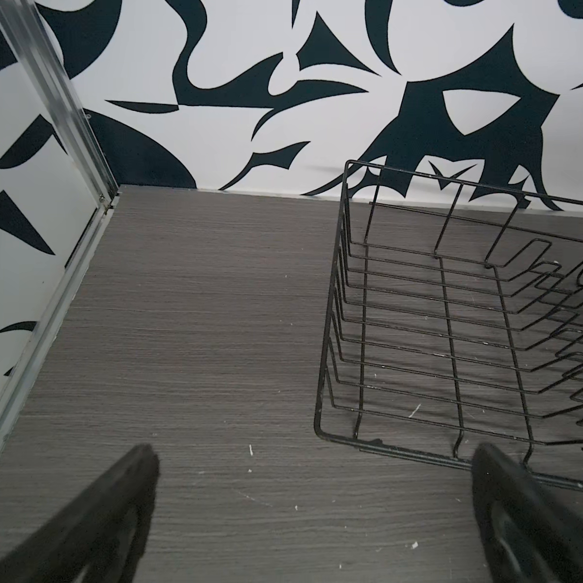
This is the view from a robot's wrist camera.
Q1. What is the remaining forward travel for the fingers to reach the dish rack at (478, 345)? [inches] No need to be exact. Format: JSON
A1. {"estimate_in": 11}

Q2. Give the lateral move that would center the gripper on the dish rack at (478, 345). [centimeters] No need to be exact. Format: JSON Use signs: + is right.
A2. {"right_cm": 22}

